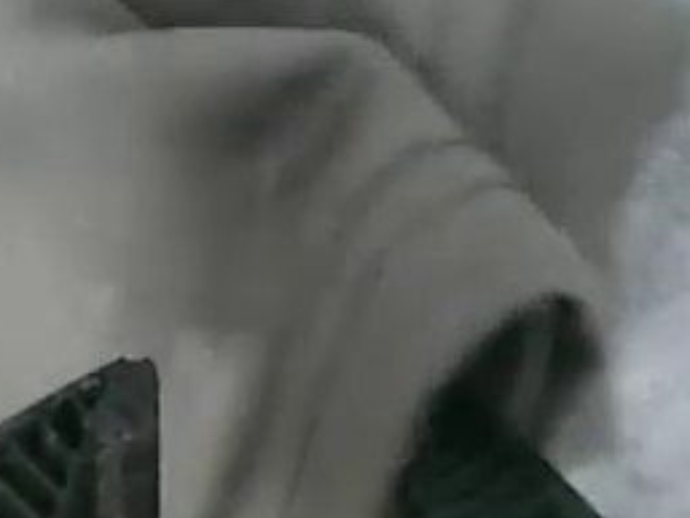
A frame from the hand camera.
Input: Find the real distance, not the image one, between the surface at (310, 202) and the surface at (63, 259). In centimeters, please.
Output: 3.0 cm
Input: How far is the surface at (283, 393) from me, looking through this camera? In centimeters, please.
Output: 14.5 cm
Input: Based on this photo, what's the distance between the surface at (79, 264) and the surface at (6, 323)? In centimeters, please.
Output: 1.2 cm
